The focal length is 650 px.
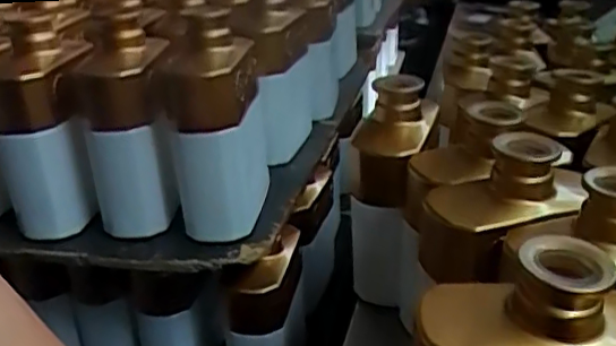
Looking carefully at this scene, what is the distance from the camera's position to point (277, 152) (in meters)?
0.59

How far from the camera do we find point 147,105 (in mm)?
473

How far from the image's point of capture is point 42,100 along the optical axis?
1.553 feet

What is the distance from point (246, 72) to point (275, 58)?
0.294 feet

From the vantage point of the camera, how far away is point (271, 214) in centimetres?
52.8

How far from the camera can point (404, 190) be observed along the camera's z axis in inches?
16.73

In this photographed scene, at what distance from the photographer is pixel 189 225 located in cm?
50.0

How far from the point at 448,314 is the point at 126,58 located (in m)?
0.32

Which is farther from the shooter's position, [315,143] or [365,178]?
[315,143]

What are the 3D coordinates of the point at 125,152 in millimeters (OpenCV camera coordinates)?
(-135, -15, 479)

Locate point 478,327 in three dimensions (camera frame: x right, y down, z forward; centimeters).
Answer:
(7.1, 6.5, 27.3)

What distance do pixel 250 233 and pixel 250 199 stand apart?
3.4cm

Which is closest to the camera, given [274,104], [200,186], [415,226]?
[415,226]

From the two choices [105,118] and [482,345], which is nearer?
[482,345]

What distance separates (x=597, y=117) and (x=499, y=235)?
121 mm

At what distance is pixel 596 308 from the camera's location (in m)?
0.26

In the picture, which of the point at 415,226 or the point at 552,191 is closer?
the point at 552,191

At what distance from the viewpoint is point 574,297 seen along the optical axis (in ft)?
0.81

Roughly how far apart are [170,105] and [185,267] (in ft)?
0.39

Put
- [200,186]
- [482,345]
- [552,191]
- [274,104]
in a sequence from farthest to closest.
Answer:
[274,104] → [200,186] → [552,191] → [482,345]

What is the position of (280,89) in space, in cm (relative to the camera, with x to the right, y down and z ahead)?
(-2.6, -7.8, 61.3)

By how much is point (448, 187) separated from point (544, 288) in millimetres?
127

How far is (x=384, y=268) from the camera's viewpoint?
0.49 metres
